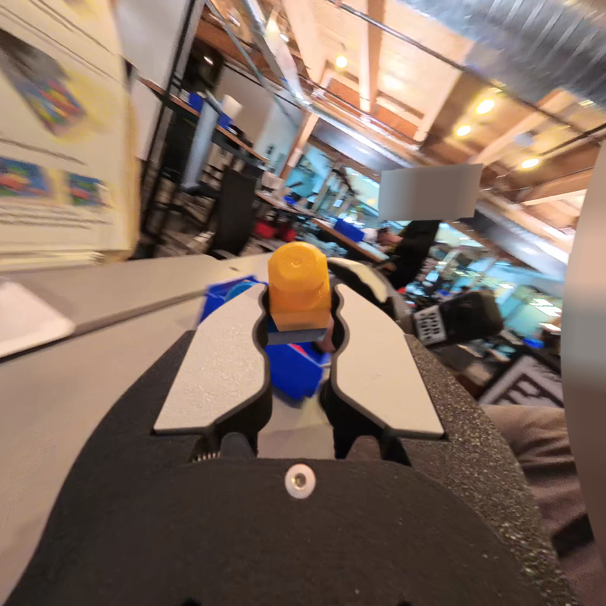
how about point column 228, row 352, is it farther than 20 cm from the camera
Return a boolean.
false
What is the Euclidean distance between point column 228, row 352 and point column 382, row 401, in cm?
about 5.0 cm
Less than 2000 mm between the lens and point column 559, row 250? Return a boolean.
false
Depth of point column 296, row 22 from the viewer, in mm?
about 3741 mm
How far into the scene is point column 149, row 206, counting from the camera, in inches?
about 92.9 in
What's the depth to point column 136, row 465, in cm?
about 5.5 cm
